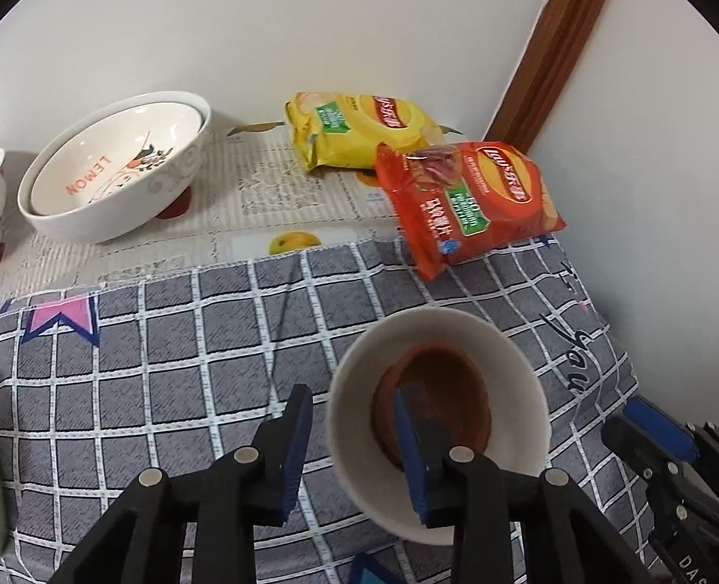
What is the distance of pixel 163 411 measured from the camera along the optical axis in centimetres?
16.0

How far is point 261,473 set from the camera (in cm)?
7.0

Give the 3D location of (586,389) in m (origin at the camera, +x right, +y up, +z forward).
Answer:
(0.186, -0.076, 0.208)

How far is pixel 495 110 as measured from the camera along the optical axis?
44.7 cm

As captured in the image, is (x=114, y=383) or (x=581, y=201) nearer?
(x=114, y=383)

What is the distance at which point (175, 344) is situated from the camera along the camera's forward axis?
7.25 inches

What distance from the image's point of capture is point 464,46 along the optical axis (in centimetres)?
33.3

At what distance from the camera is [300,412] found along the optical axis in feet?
0.323

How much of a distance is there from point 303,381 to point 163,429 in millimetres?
94

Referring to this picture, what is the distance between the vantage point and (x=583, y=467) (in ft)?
0.614

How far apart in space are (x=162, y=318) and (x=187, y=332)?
0.022 m

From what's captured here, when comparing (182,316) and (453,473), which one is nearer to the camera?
(453,473)

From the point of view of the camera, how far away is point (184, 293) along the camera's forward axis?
20.1 centimetres

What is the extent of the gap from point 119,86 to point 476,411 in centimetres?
44.6

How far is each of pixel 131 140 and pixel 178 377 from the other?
269mm

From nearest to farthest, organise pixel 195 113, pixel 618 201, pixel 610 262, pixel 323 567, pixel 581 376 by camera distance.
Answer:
pixel 323 567, pixel 581 376, pixel 195 113, pixel 618 201, pixel 610 262

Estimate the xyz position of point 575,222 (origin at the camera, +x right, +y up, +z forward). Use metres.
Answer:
(0.333, 0.113, 0.410)

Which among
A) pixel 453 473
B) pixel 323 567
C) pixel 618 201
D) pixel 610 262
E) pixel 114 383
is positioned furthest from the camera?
pixel 610 262

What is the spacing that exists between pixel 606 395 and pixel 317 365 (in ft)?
0.877

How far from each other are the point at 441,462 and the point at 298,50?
1.301ft

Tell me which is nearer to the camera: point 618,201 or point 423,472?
point 423,472

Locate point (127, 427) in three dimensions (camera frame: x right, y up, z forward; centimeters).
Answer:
(-14.4, -8.1, 14.9)

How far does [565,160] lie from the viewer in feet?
1.294
